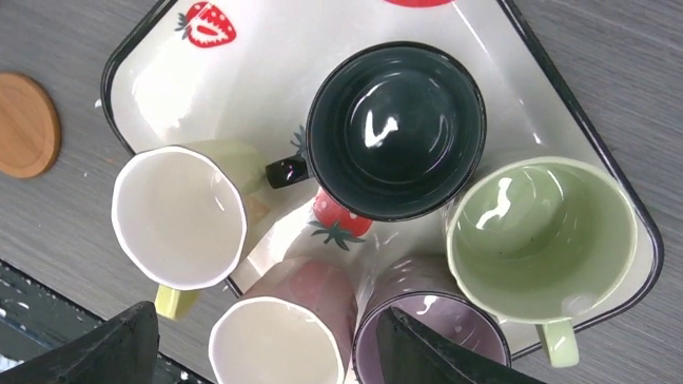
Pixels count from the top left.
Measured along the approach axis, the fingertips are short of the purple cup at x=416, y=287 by 7 centimeters.
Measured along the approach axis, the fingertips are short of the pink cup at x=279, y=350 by 5 centimeters.
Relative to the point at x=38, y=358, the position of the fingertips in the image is higher.
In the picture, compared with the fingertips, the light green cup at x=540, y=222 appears higher.
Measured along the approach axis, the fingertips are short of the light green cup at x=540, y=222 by 13 centimeters.
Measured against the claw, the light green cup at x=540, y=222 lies right.
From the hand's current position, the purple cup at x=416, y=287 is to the right.
